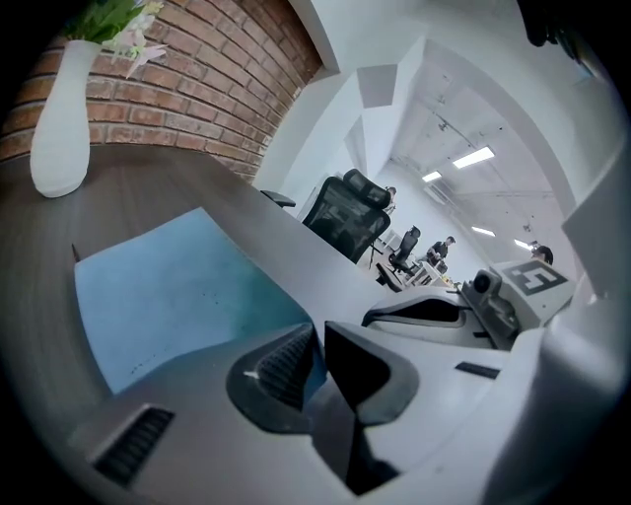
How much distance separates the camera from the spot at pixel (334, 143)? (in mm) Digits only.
876

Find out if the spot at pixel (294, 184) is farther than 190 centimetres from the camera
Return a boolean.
false

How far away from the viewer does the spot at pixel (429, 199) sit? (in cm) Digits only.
384.5

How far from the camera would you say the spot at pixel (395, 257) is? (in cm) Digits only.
261.9

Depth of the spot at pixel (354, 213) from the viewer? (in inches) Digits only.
38.0

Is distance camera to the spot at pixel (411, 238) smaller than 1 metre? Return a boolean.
false

